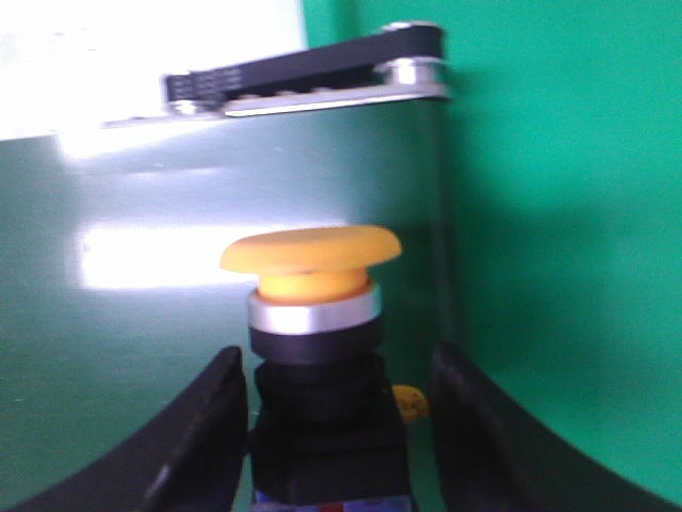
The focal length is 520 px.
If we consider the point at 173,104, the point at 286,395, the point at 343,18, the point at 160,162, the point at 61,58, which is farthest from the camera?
the point at 61,58

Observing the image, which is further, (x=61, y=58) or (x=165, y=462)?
(x=61, y=58)

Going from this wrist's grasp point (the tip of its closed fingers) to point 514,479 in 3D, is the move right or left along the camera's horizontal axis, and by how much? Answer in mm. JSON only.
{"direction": "right", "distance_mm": 21}

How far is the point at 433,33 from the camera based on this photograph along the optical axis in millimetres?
190

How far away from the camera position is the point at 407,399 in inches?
3.53

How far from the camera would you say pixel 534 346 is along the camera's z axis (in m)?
0.251

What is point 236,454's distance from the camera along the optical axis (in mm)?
73

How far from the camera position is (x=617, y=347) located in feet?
0.810

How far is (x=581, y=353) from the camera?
0.248 meters

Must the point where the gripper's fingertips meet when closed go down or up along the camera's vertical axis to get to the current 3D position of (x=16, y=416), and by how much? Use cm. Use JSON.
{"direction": "down", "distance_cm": 3.5}

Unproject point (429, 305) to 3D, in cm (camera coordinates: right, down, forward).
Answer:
(3.3, 2.2, 18.9)

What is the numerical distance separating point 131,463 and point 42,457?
0.552 feet

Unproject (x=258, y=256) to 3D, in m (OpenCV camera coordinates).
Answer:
(-0.016, 0.003, 0.103)

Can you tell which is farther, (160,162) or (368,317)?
(160,162)

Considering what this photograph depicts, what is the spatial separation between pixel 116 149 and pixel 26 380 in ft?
0.316

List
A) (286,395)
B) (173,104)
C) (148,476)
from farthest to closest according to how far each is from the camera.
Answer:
(173,104)
(286,395)
(148,476)

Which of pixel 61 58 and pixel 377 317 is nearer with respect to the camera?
pixel 377 317

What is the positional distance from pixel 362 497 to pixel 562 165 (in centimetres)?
20.2

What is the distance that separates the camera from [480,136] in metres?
0.254

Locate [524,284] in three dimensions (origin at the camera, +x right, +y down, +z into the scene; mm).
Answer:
(89, 19, 251)

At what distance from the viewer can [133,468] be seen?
0.070 metres

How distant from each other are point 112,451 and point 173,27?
0.799ft

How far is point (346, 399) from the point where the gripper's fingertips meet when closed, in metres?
0.017

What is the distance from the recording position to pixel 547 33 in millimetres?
251

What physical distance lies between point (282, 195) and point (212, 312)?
0.051 metres

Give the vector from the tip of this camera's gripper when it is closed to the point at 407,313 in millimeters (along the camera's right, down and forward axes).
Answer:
(22, -7, 73)
